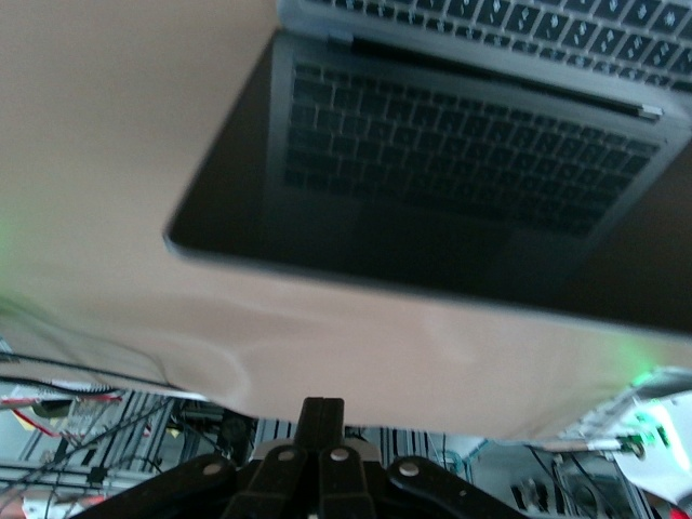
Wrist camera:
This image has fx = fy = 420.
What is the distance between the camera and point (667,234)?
7.3 in.
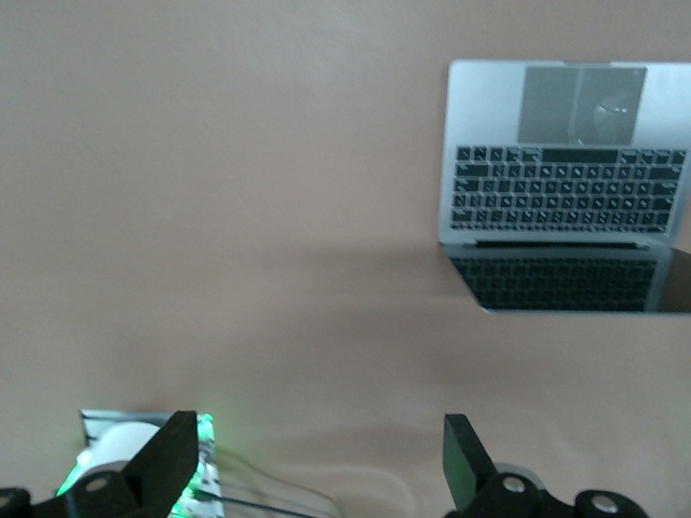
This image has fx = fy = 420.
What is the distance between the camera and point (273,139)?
19.5 in.
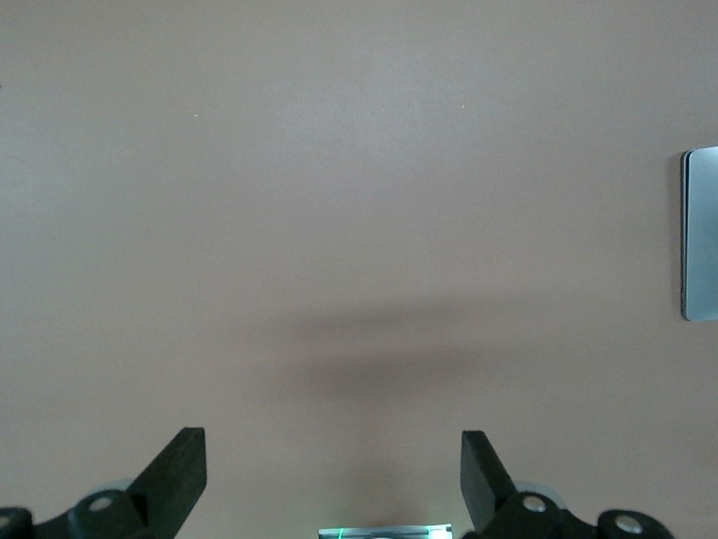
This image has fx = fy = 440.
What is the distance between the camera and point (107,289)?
23.3 in.
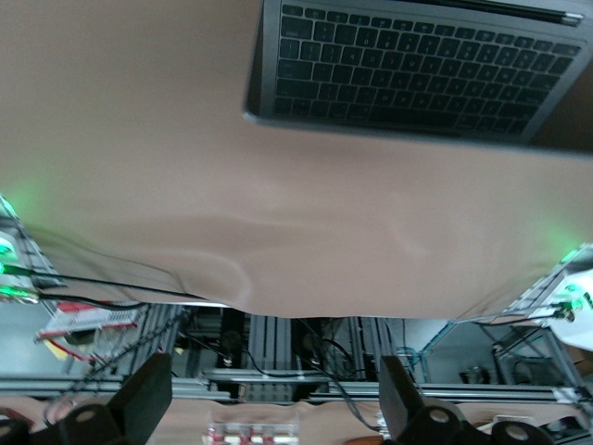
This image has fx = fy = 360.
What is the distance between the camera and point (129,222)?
19.3 in.
